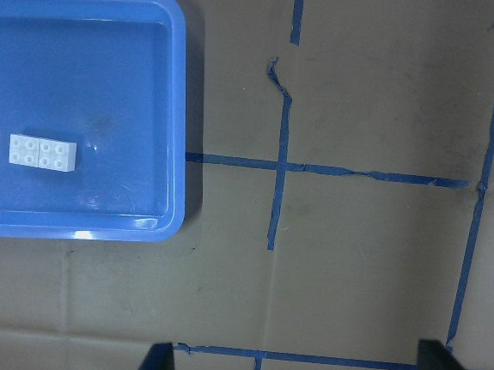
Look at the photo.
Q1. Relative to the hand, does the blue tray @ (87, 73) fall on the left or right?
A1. left

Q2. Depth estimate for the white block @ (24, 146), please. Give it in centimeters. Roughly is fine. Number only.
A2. 44

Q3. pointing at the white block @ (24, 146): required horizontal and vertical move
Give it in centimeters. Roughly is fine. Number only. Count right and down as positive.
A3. [-28, -9]

